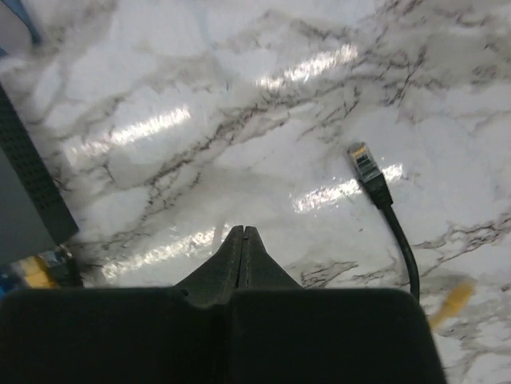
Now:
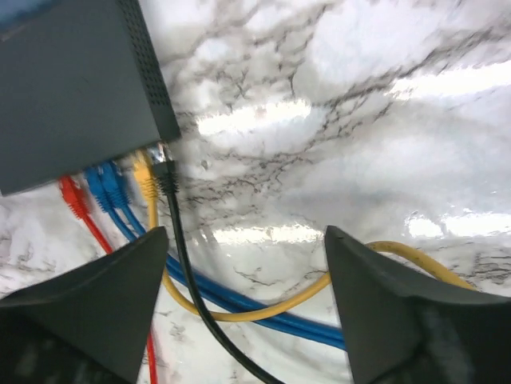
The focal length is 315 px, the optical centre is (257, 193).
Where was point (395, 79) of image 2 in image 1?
[197, 153]
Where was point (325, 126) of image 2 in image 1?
[150, 202]
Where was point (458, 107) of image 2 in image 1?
[253, 166]
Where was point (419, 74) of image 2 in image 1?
[215, 146]
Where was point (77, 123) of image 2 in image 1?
out of view
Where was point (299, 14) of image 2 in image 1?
[94, 108]
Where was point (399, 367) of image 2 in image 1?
on the gripper
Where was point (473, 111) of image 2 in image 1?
[264, 168]
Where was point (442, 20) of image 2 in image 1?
[218, 101]
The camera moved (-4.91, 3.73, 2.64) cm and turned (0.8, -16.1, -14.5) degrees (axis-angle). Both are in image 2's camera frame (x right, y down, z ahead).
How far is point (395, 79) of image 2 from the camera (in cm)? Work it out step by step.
Same point in image 1: (197, 153)
Lens distortion: small
Corrected for the turn = (197, 153) rotated by (-0.8, 16.1, 14.5) degrees = (297, 155)
Parallax in x = 297 - 395 = -98 px
Pixels from centre = 297 - 257 = 40 px
Depth = (focal length × move right - pixels from centre × move ahead) / parallax = (315 × (-4.91) - 40 × 2.64) / (-98) = (-1546.65 - 105.6) / (-98) = -1652.25 / (-98) = 16.9 cm
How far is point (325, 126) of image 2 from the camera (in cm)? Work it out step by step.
Same point in image 1: (150, 202)
Lens distortion: small
Corrected for the turn = (150, 202) rotated by (-0.8, 16.1, 14.5) degrees = (242, 191)
Parallax in x = 242 - 325 = -83 px
Pixels from centre = 242 - 257 = -15 px
Depth = (focal length × move right - pixels from centre × move ahead) / parallax = (315 × (-4.91) - (-15) × 2.64) / (-83) = (-1546.65 - (-39.6)) / (-83) = -1507.05 / (-83) = 18.2 cm
